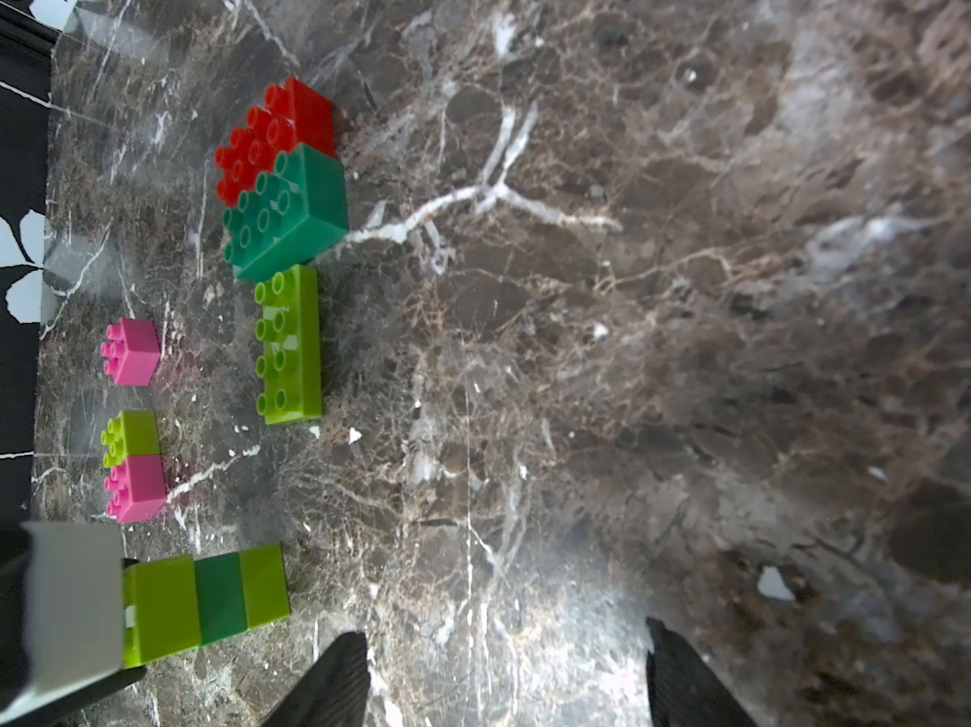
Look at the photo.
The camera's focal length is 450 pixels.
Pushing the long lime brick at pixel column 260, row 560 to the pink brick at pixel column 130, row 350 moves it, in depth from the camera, farther
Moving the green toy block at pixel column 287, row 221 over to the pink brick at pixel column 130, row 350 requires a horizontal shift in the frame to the left.
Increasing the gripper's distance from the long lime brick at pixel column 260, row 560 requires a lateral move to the right.
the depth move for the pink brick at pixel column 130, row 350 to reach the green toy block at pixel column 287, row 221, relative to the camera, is closer
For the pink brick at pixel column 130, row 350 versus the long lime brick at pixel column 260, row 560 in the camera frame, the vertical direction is up.
